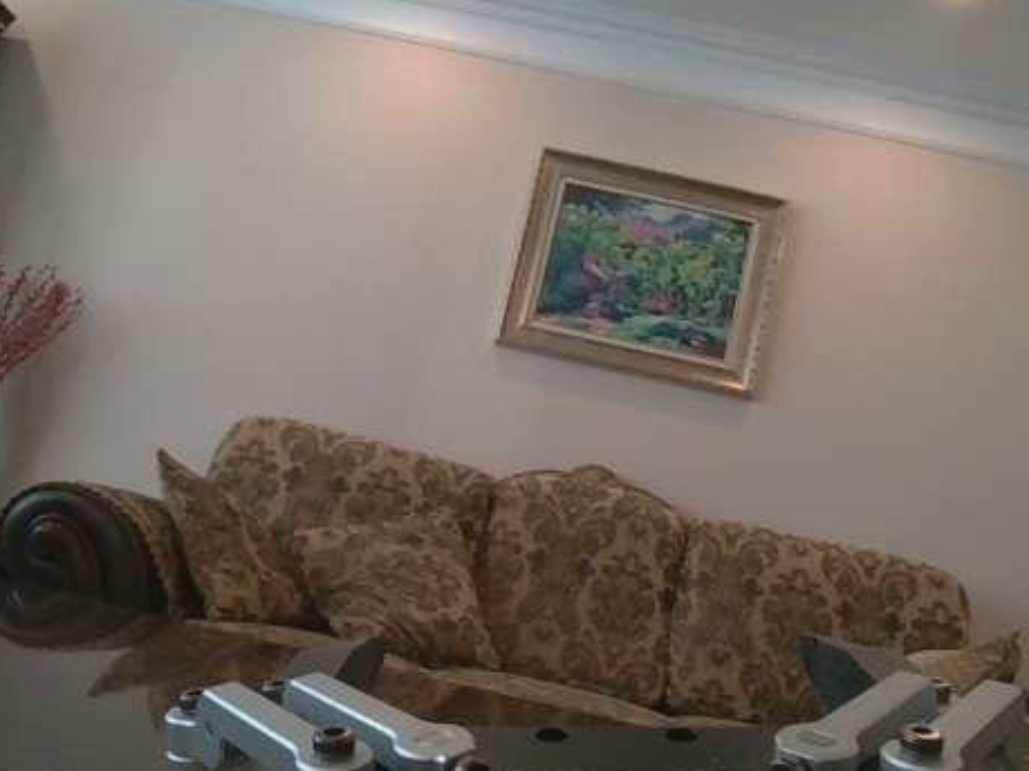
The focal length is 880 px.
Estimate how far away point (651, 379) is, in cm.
258.7
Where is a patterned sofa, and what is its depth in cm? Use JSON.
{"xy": [563, 577], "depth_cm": 218.6}
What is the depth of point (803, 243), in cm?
266.4
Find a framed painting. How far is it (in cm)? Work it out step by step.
Location: (642, 267)
Opposite edges: (521, 244), (773, 300)
Span in the image = √((773 - 521)² + (300 - 244)²) = 258 px
Real span ≈ 77.1 cm
Depth = focal length × real span / span in the image = 880 × 77.1 / 258 = 263.0 cm
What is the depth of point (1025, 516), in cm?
252.5
